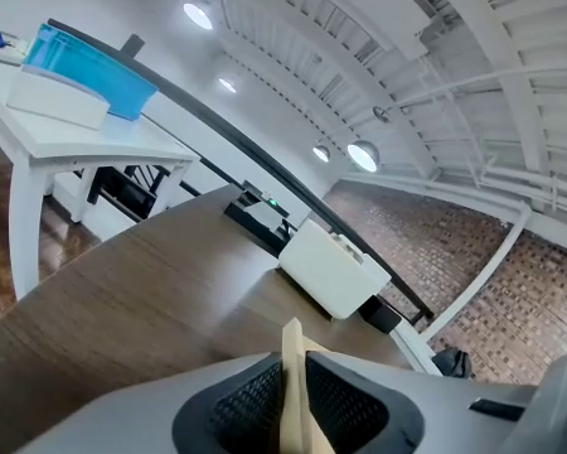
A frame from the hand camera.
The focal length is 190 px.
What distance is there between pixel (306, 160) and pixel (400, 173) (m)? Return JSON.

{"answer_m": 3.12}

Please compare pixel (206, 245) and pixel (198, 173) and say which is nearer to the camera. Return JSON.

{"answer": "pixel (206, 245)"}

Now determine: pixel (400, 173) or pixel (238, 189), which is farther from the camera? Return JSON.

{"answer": "pixel (400, 173)"}

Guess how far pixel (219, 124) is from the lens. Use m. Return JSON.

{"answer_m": 0.97}

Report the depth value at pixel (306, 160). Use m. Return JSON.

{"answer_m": 6.30}

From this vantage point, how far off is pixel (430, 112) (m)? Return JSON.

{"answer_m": 2.11}

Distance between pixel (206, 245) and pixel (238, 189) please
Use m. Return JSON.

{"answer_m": 0.65}

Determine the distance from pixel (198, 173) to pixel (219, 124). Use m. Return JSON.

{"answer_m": 5.11}

